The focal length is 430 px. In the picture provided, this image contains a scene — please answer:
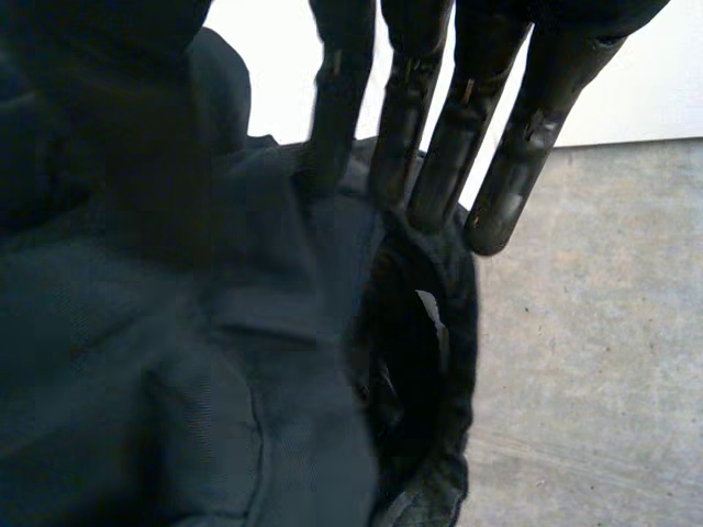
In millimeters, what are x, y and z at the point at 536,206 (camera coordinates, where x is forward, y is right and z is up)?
(783, 343, 96)

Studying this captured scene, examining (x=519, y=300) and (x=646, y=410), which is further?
(x=519, y=300)

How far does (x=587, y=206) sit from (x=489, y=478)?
47.7cm

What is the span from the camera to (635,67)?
0.666 metres

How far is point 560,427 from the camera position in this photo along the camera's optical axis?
55.4 cm

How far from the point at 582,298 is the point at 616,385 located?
0.139m

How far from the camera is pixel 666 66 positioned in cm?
65.4

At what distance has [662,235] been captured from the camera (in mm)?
658

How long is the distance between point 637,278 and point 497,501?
0.378 metres

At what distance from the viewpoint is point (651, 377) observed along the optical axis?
548mm

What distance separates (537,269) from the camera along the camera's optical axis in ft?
2.315

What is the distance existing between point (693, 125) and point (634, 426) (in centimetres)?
51.8

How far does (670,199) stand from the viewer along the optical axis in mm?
689

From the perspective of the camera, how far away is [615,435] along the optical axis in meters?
0.526

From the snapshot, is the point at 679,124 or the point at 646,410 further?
the point at 679,124

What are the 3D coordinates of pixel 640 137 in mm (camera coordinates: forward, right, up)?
(758, 519, 216)
